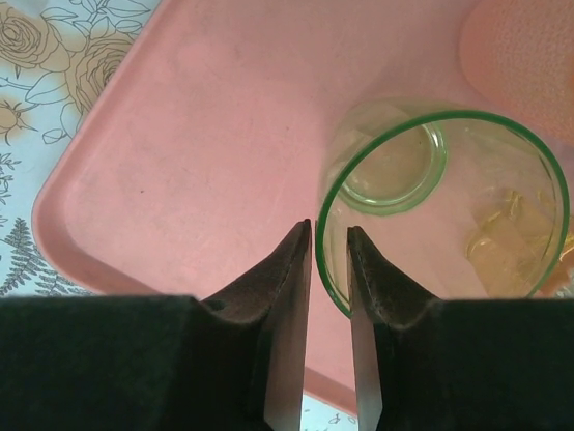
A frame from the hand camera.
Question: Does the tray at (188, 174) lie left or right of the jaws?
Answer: left

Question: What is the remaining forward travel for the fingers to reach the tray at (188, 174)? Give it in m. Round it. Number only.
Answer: 0.05

